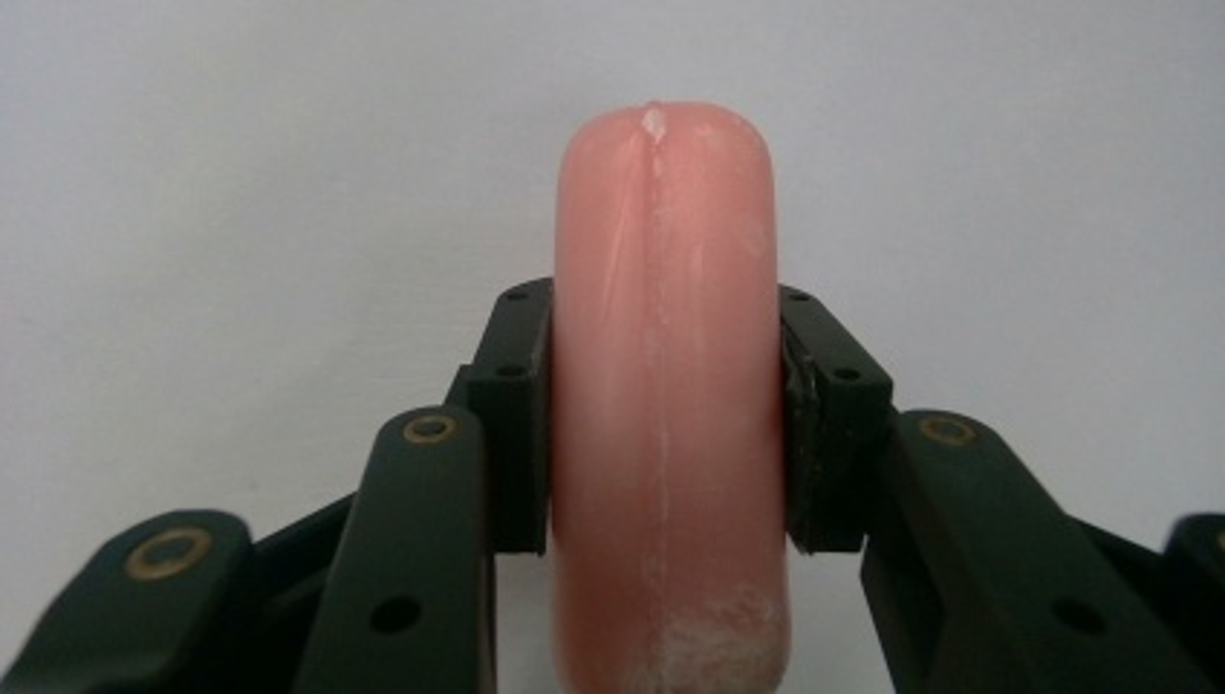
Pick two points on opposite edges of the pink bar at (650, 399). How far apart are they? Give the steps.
True size: about 2.8 cm
Opposite edges: (556, 402), (779, 397)
Size in the image = sqrt((779 - 556)^2 + (402 - 397)^2) = 223 px
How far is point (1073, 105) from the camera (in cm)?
15.4
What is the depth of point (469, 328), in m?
0.134
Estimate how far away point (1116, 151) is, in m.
0.154
